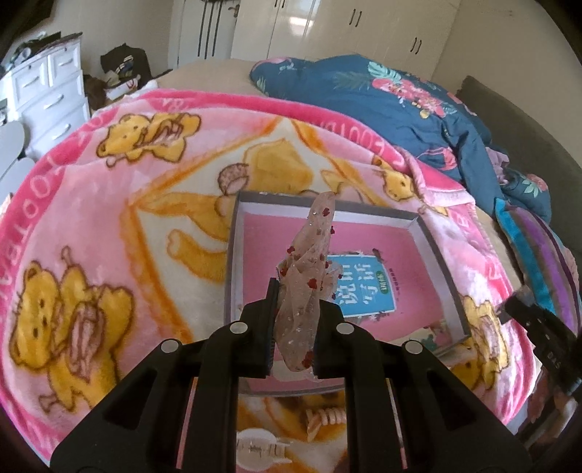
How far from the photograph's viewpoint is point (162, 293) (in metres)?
0.201

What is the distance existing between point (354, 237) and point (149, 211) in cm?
29.1

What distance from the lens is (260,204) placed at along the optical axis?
29.0cm

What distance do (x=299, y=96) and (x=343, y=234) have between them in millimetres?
440

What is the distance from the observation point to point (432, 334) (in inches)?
9.43

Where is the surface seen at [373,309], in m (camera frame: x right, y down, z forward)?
(0.100, 0.095, 0.248)

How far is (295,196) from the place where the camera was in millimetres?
293

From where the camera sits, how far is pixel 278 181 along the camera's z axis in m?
0.357

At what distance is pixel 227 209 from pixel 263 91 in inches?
23.67

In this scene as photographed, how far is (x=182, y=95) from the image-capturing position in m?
0.459

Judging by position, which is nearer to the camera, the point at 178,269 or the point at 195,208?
the point at 178,269

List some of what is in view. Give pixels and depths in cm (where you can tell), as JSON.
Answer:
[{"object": "pink bear blanket", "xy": [120, 204], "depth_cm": 24.7}, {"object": "peach clip", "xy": [325, 416], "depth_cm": 14.8}, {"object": "sheer dotted bow", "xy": [309, 284]}]

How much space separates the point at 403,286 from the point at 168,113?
55.6cm

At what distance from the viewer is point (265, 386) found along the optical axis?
0.161 meters

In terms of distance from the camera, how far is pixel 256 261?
258mm

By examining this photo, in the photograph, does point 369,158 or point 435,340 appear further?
point 369,158

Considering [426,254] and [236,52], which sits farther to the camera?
[236,52]

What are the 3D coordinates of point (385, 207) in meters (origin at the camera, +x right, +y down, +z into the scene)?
(0.149, -0.038, 0.329)
